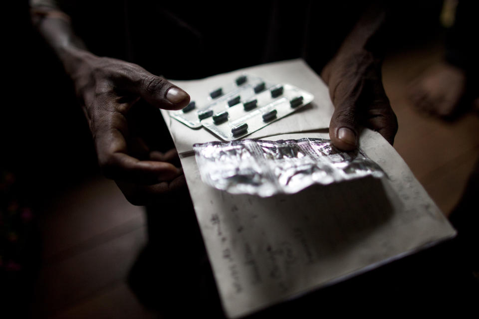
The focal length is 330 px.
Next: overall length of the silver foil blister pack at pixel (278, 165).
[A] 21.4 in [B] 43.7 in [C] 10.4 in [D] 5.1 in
D
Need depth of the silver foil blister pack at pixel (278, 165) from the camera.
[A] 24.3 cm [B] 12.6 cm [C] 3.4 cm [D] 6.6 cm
A
